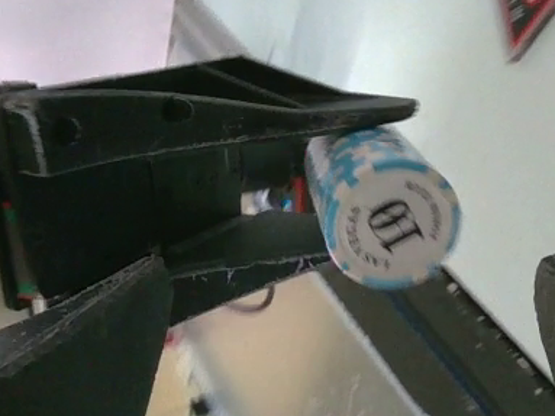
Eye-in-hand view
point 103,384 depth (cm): 11.4
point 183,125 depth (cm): 19.3
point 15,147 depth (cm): 18.0
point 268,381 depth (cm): 75.1
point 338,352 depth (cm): 61.1
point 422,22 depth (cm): 44.9
